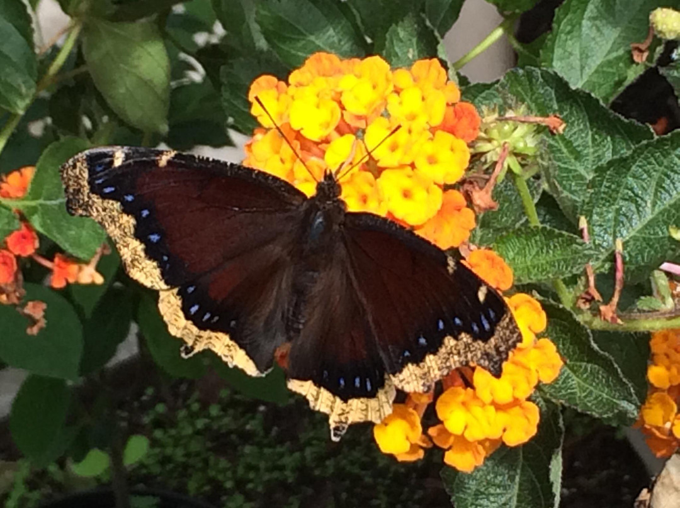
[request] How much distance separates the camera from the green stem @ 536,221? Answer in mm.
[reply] Approximately 205 mm
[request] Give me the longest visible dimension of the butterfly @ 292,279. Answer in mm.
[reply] Approximately 75 mm
